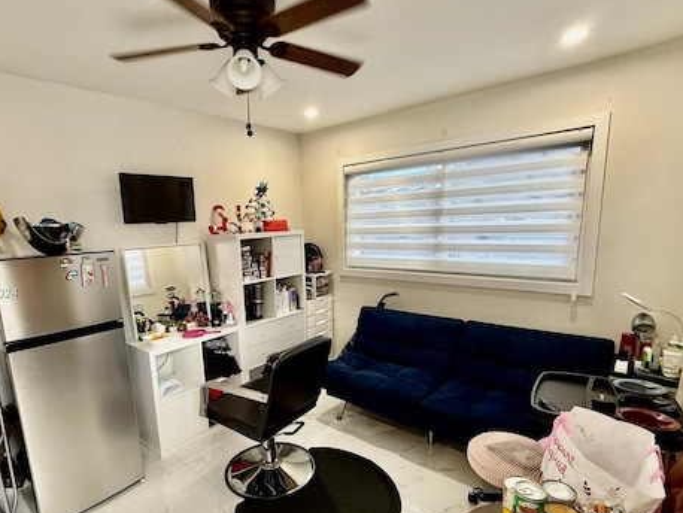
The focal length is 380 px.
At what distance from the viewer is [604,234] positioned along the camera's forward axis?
2645mm

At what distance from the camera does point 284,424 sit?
2.07 meters

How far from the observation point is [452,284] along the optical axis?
10.6ft

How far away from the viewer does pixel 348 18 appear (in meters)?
1.87

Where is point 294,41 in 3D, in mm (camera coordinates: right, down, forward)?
(-263, -1110, 2100)

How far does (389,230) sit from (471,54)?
5.00 feet

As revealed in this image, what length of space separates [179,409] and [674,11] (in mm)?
3549

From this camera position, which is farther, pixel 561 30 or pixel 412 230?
pixel 412 230

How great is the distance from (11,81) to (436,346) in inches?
130

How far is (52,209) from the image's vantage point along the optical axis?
7.50 ft

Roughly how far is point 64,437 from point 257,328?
1587mm

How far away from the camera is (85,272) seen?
6.51ft

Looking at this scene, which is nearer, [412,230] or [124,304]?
[124,304]

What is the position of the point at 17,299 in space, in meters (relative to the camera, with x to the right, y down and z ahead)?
(-1.62, 0.21, 1.73)

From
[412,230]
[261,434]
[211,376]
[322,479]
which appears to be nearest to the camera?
[261,434]

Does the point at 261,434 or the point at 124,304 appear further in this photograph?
the point at 124,304

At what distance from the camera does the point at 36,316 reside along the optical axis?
1789mm

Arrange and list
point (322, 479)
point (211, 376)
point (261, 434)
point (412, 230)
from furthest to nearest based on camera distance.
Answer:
point (412, 230)
point (211, 376)
point (322, 479)
point (261, 434)

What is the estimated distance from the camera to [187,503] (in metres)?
2.04

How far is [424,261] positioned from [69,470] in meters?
2.93

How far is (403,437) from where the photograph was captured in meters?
2.80

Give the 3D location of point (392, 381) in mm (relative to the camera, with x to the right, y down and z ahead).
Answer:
(362, 926, 2754)

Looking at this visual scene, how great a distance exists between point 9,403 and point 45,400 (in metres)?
0.52
